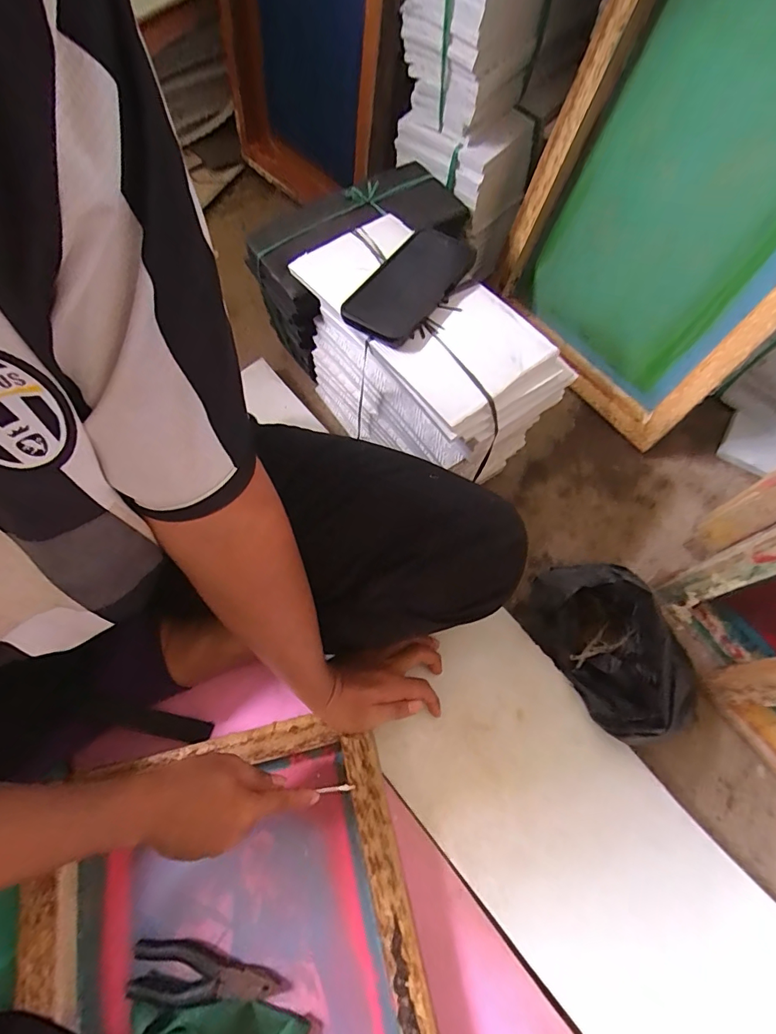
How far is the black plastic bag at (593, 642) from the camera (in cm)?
52.0
